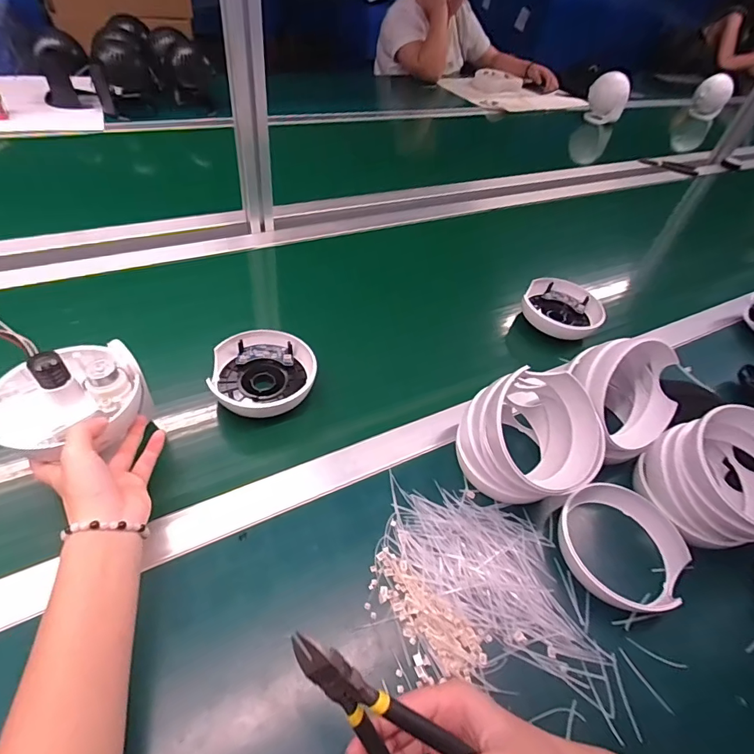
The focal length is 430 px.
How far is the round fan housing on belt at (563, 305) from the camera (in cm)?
64.3
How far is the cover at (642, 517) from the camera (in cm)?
41.1
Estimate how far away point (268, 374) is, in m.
0.473
